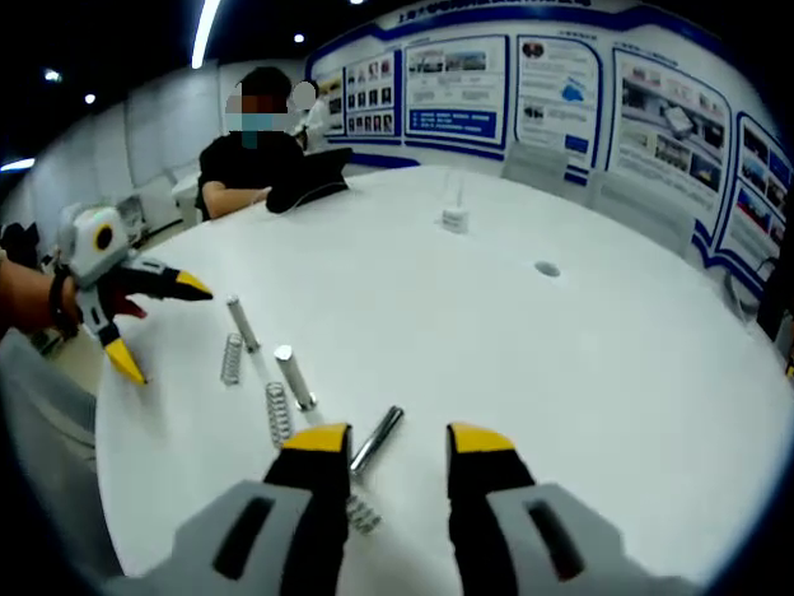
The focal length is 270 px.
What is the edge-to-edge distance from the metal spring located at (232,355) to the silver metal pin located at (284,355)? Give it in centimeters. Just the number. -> 6
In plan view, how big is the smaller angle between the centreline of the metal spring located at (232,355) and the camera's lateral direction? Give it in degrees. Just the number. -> 74
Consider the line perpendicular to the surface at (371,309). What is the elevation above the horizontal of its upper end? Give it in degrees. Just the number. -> 90
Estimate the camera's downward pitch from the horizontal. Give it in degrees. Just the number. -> 37
